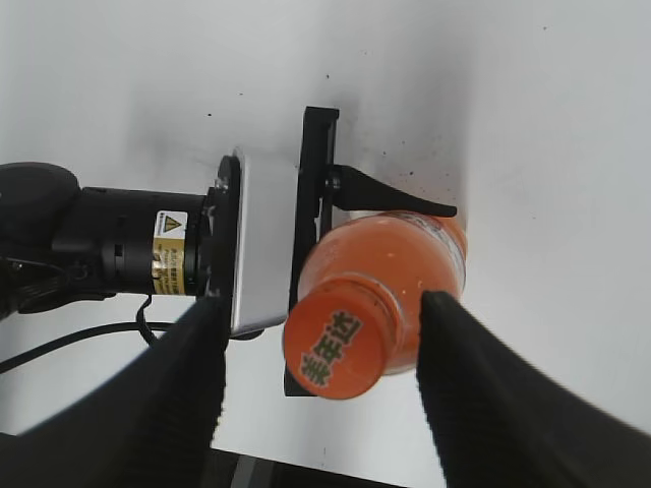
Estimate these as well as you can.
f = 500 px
### I want to know how far the orange cap is from the camera. (in cm) Roughly is fine. Don't use digits.
Thirteen centimetres

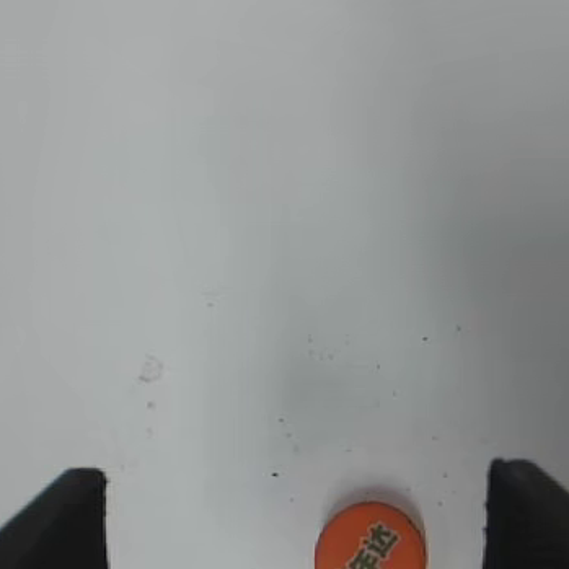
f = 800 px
### I want to know how far the orange cap is from the camera. (in cm) Roughly is fine. Don't use digits.
Twenty centimetres

